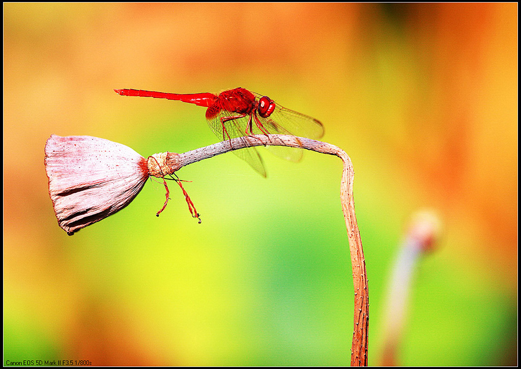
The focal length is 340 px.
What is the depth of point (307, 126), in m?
0.098
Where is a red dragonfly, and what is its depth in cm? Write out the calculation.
Pixel: (247, 120)
Edge pixels: (114, 90), (320, 137)
Size in pixels = √((320 − 114)² + (137 − 90)²) = 211 px
True size ≈ 5.8 cm
Distance from the camera = focal length × true size ÷ size in pixels = 340 × 5.8 ÷ 211 = 9.3 cm
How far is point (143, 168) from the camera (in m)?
0.085
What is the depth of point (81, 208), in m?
0.083
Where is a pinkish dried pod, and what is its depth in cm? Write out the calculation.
Pixel: (90, 178)
Edge pixels: (49, 188), (147, 167)
Size in pixels = √((147 − 49)² + (188 − 167)²) = 100 px
True size ≈ 2.4 cm
Distance from the camera = focal length × true size ÷ size in pixels = 340 × 2.4 ÷ 100 = 8.2 cm
